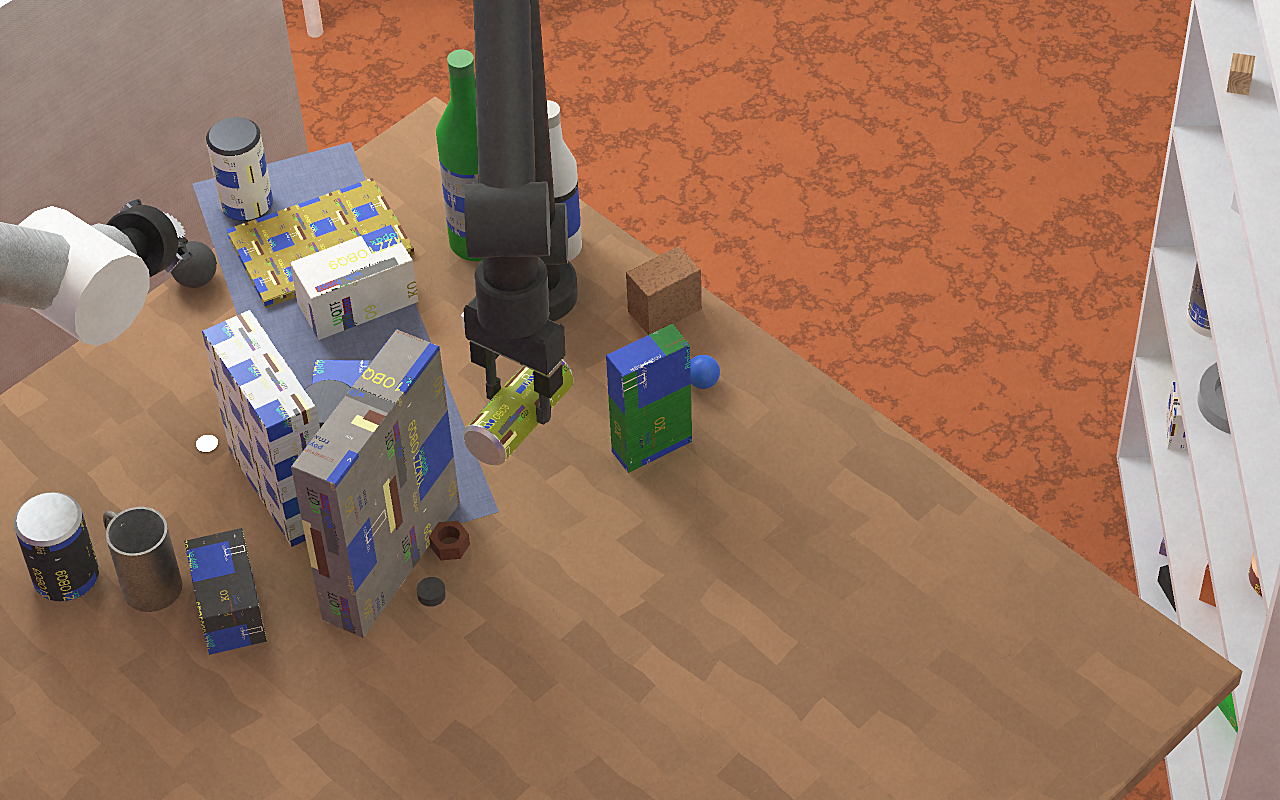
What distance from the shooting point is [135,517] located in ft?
9.83

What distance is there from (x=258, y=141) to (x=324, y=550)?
2.137ft

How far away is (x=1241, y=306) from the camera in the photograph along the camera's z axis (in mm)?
3404

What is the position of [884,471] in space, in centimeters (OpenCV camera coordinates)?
(27.8, 8.1, 312.1)

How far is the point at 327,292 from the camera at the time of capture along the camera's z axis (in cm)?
322.1

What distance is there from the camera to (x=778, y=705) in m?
2.92

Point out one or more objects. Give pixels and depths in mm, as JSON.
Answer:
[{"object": "mug", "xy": [143, 558], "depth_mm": 2952}, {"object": "box", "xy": [664, 290], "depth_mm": 3218}]

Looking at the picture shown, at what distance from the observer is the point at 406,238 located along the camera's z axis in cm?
335.8

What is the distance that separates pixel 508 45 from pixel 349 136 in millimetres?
2025

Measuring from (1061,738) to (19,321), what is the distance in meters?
1.58

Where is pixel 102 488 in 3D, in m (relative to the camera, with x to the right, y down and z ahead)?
(-0.614, 0.101, 3.139)

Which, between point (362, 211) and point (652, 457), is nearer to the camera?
point (652, 457)

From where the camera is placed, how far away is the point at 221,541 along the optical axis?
9.842 feet

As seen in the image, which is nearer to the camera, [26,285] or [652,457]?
[26,285]

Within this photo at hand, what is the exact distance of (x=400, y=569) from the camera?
301.9cm

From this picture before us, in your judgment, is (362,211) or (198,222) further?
(198,222)

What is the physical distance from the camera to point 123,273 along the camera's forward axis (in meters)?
2.92

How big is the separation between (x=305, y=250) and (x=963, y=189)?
1.52 meters
